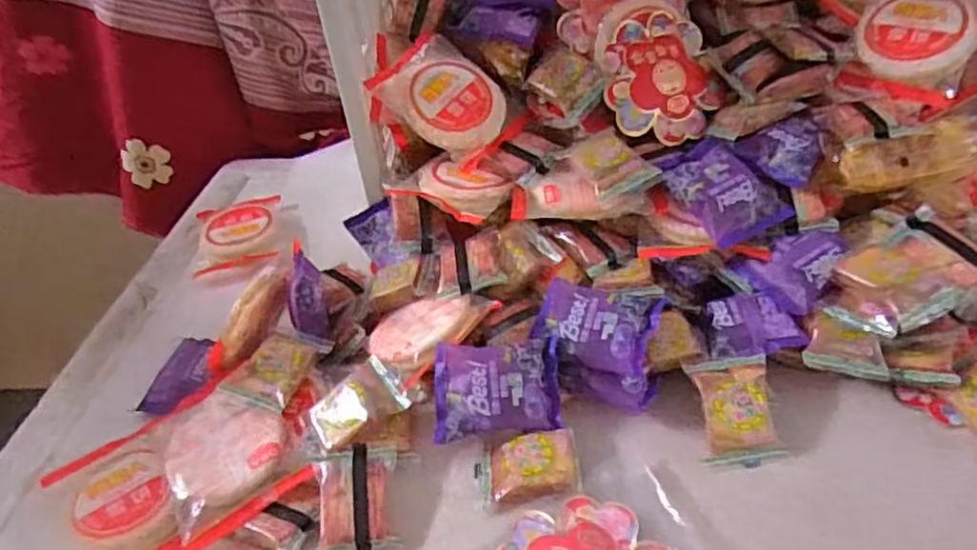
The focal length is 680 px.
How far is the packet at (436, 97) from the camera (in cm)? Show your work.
Opposite edges: (375, 51), (526, 123)
Real span ≈ 13.1 cm
Span in the image = √((526 - 375)² + (123 - 51)²) = 167 px
Depth = focal length × real span / span in the image = 680 × 13.1 / 167 = 53.3 cm
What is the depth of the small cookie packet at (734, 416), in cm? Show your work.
Opposite edges: (723, 358), (745, 465)
Real span ≈ 6.9 cm
Span in the image = √((745 - 723)² + (465 - 358)²) = 109 px
Depth = focal length × real span / span in the image = 680 × 6.9 / 109 = 43.0 cm
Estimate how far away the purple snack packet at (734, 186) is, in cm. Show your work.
Opposite edges: (657, 162), (794, 213)
Real span ≈ 10.5 cm
Span in the image = √((794 - 657)² + (213 - 162)²) = 146 px
Depth = focal length × real span / span in the image = 680 × 10.5 / 146 = 48.9 cm
